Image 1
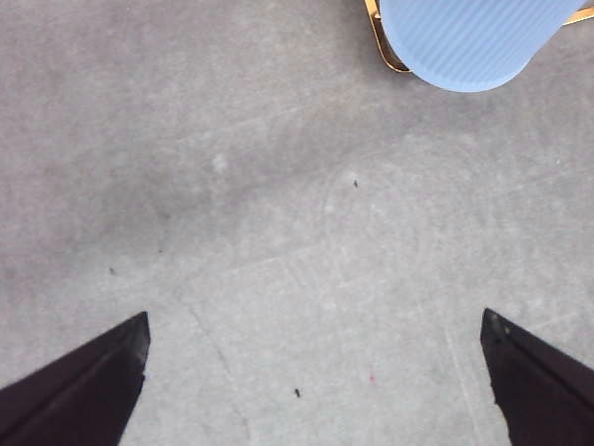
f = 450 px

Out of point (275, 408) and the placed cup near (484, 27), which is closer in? the placed cup near (484, 27)
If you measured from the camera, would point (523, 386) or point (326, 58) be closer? point (523, 386)
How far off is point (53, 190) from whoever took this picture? 0.266 m
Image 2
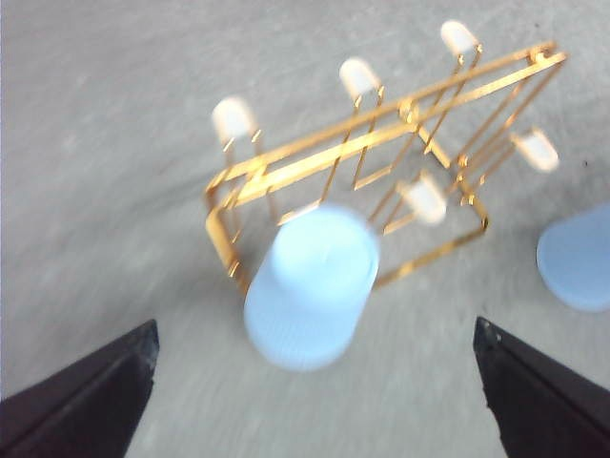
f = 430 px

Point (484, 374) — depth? 0.112 m
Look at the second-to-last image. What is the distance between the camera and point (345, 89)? 0.270 m
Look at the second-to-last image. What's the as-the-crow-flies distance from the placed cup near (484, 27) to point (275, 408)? 0.222 m
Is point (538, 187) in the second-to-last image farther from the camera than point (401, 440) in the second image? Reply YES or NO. NO
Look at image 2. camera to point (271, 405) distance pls 0.340 m
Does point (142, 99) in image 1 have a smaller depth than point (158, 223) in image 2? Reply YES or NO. YES
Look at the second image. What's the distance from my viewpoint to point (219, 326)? 0.357 m
